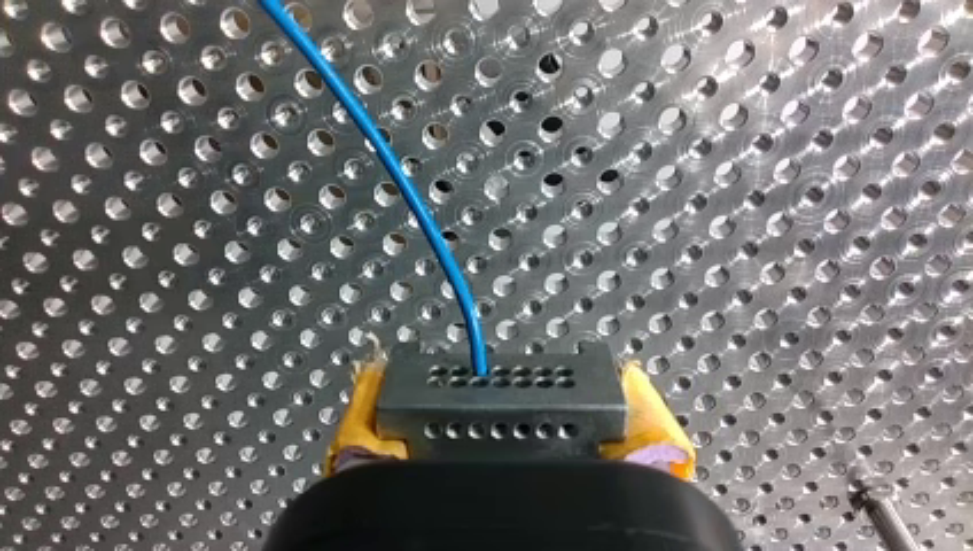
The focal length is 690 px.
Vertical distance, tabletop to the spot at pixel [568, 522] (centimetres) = 18
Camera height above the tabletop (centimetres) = 23
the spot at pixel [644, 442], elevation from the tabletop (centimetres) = 15
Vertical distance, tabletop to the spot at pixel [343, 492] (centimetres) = 17
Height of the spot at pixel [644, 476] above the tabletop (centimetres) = 17
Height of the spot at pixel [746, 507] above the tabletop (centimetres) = 0
